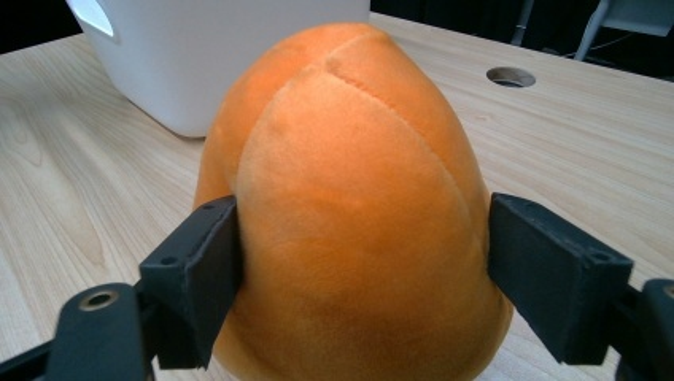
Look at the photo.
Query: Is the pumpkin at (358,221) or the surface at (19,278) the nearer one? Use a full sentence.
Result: Of the pumpkin at (358,221) and the surface at (19,278), nearest the camera position is the pumpkin at (358,221).
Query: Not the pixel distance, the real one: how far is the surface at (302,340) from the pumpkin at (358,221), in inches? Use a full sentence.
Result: The surface at (302,340) and the pumpkin at (358,221) are 1.2 in apart.
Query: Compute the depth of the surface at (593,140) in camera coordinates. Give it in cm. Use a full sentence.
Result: Relative to the camera, the surface at (593,140) sits at a depth of 27.9 cm.
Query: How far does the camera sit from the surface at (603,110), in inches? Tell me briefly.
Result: The surface at (603,110) is at a depth of 12.2 in.
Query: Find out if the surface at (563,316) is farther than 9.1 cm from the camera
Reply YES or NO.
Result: NO
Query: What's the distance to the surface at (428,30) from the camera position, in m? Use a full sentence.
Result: The surface at (428,30) has a depth from the camera of 0.467 m.
